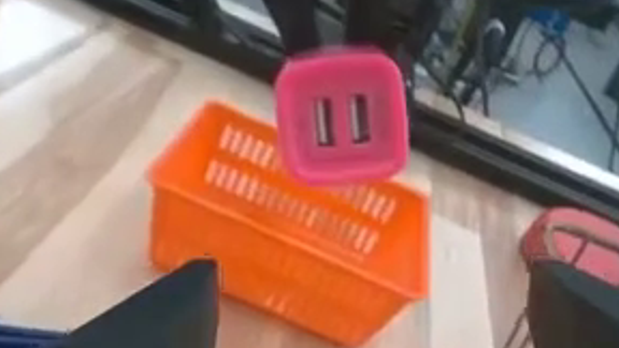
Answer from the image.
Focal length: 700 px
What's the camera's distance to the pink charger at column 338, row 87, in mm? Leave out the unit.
178
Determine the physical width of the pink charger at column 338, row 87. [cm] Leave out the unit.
3.3
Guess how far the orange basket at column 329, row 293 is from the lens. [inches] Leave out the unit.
14.2
